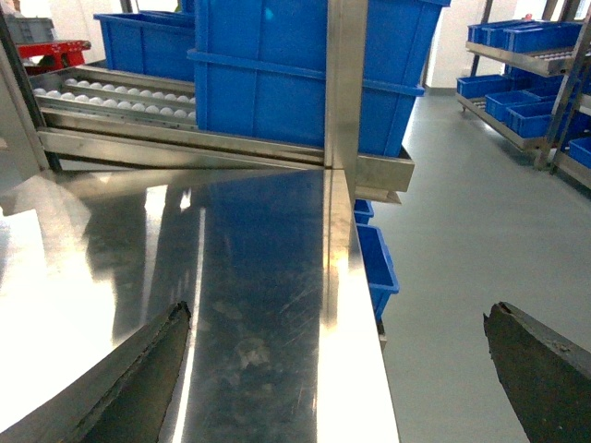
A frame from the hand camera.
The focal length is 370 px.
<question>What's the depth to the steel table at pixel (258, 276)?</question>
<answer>449 mm.</answer>
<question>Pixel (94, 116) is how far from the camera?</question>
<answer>764 mm.</answer>
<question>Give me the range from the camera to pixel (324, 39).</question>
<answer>704 mm.</answer>
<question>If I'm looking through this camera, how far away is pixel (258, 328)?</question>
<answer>374 mm.</answer>
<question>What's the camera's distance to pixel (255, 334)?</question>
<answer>367 mm.</answer>
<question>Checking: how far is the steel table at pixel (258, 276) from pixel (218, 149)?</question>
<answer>421 mm.</answer>
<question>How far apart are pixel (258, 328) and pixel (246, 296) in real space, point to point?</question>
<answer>52 mm.</answer>
